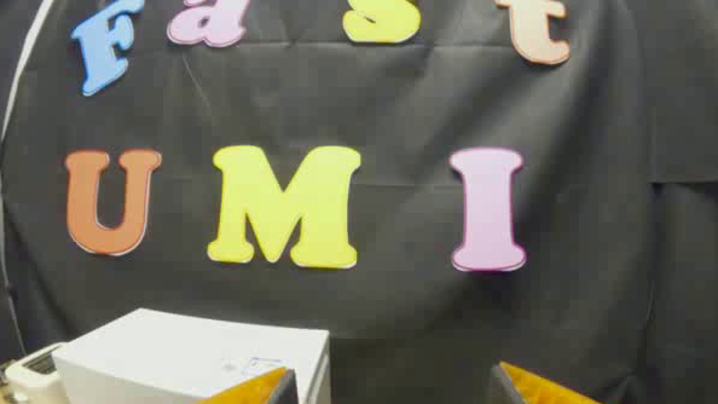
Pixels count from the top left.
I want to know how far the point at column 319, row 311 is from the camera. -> 84.5 cm
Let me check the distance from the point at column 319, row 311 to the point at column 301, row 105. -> 54.3 cm
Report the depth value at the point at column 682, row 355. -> 56.0 cm
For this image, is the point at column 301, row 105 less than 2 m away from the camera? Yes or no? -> yes
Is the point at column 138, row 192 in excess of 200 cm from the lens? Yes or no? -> no
